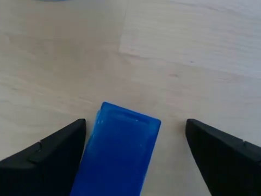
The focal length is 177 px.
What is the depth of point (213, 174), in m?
0.081
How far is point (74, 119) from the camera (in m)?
0.104
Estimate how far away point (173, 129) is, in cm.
10.6
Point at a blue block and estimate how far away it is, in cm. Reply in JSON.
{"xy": [118, 149], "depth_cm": 8.7}
